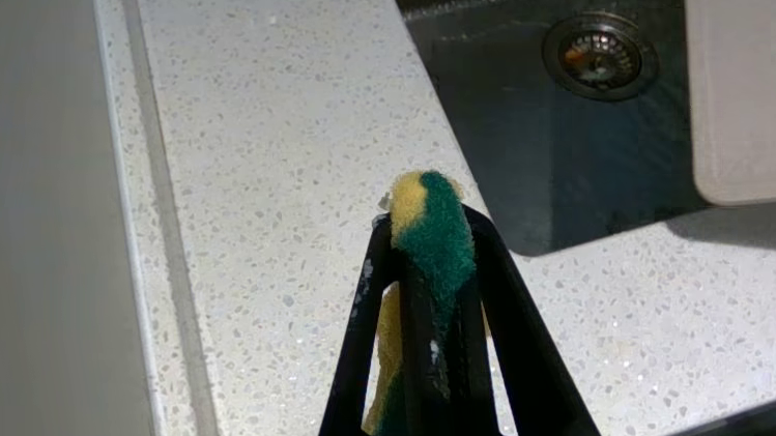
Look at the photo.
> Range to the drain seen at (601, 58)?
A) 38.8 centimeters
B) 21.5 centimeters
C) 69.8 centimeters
C
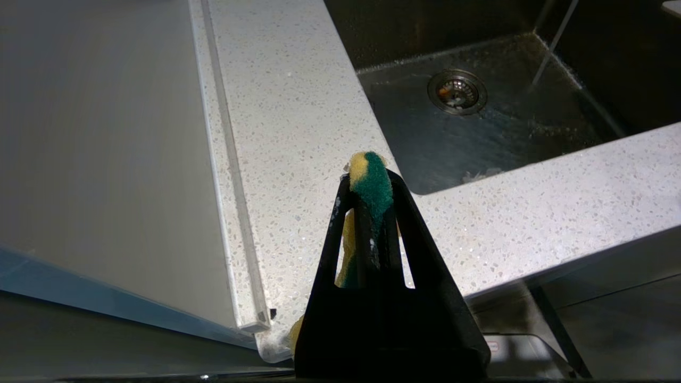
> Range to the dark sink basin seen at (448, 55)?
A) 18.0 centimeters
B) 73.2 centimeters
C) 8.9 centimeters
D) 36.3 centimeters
B
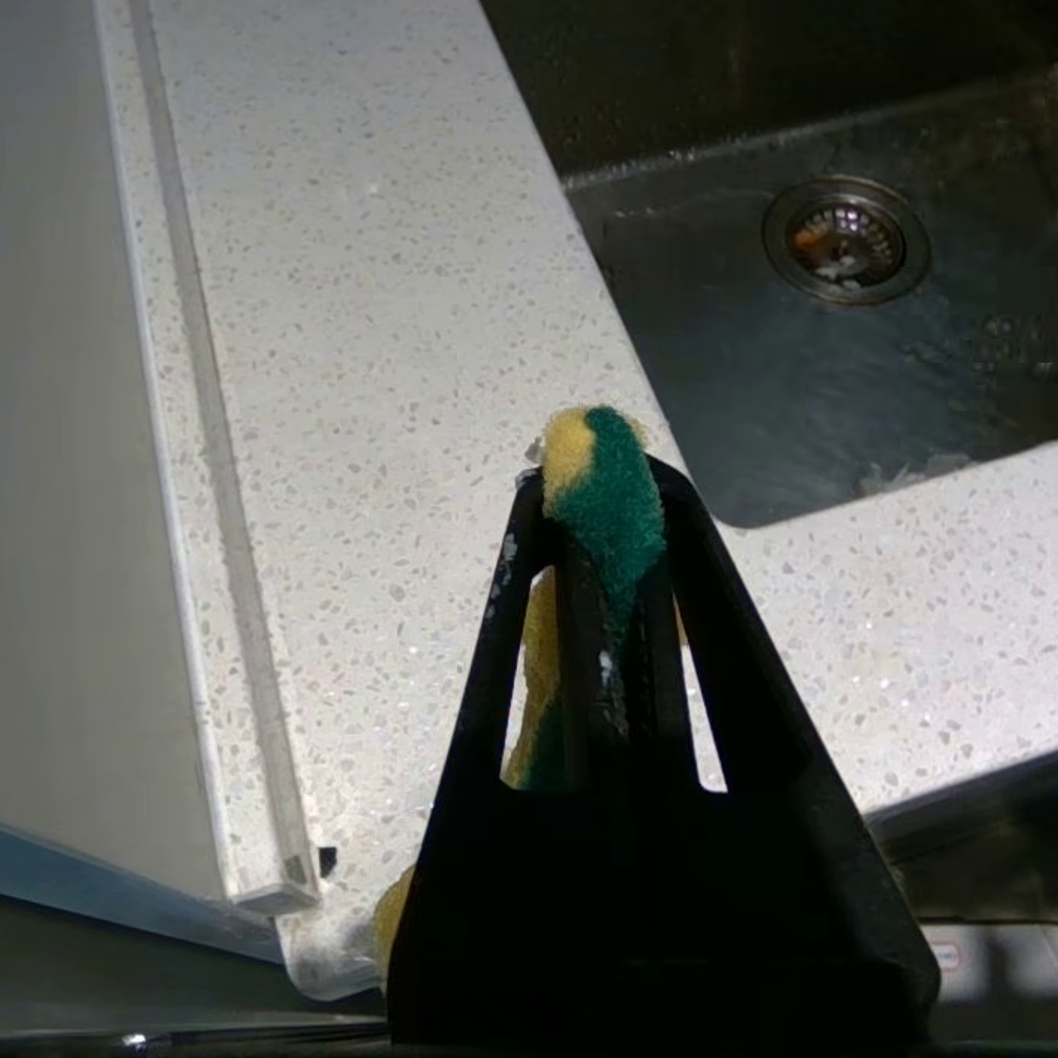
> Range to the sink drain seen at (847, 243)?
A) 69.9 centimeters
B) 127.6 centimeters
A
